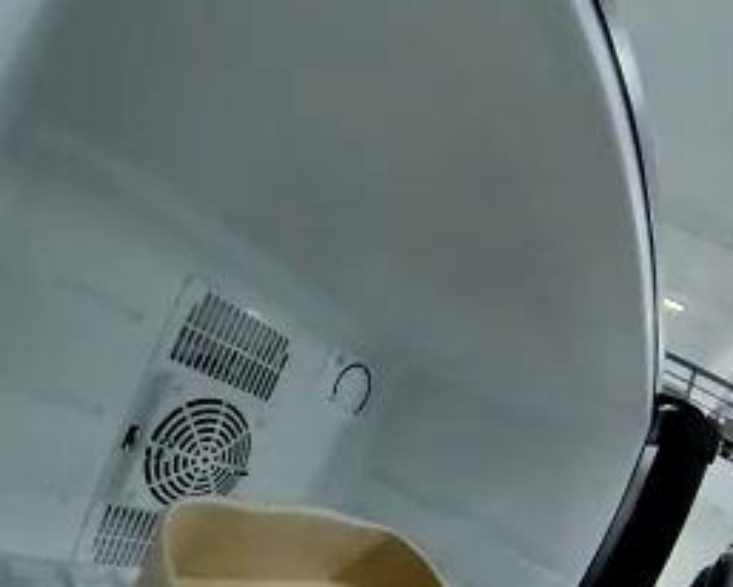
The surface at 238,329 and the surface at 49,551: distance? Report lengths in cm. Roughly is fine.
About 19 centimetres.
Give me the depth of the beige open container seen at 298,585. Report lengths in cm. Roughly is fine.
Maybe 15 centimetres.
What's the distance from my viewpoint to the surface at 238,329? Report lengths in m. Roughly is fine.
It's 0.27 metres away.
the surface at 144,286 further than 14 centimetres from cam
yes
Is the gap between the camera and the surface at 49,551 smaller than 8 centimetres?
no
